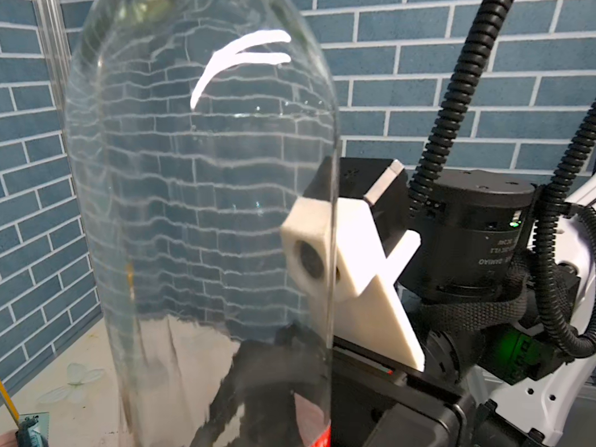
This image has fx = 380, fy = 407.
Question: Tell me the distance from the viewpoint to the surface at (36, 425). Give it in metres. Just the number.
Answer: 0.384

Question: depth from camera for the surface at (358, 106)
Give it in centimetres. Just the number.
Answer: 65.0

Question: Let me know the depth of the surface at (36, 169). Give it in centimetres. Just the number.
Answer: 68.4

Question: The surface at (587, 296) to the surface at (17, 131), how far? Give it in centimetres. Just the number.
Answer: 80.4

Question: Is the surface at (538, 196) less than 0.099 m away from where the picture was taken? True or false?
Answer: false

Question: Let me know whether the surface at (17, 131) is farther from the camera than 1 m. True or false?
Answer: false

